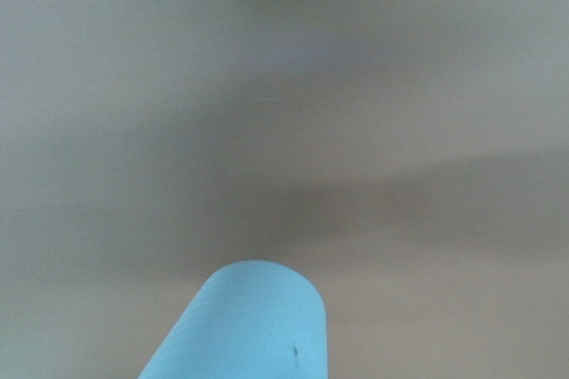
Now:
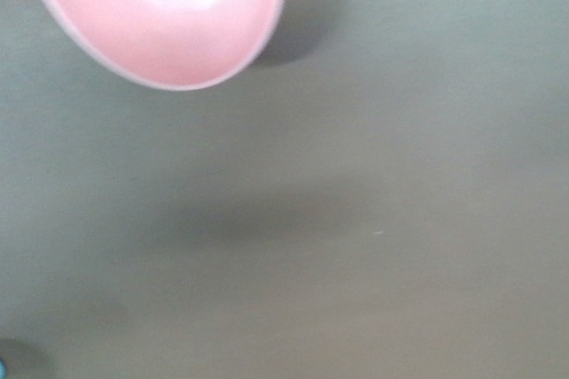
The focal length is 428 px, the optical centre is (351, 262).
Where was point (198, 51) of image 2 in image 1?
out of view
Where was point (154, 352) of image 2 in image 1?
[20, 252]
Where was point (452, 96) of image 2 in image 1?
out of view
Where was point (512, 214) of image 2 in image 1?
[494, 84]
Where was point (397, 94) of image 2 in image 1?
out of view
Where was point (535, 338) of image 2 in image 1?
[517, 290]
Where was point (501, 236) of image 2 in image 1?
[474, 123]
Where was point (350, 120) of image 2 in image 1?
out of view
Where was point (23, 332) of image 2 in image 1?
out of view
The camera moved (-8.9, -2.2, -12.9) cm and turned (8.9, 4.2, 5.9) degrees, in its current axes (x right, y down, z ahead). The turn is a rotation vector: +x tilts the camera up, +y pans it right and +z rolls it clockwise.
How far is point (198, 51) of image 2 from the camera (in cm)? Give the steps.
Same point in image 1: out of view, so can't triangulate
Estimated depth ≈ 28.7 cm
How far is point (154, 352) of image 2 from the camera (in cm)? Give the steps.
Same point in image 1: (20, 252)
Lens distortion: small
With the camera's turn undone = (20, 252) rotated by (-8.9, -4.2, -5.9) degrees = (-35, 359)
Shift in x = -35 - 154 = -189 px
Pixels from centre = -35 - 351 = -386 px
Depth = (focal length · move right - pixels from centre · move ahead) / shift = (428 · (-8.9) - (-386) · (-12.9)) / (-189) = (-3809.2 - 4979.4) / (-189) = -8788.6 / (-189) = 46.5 cm
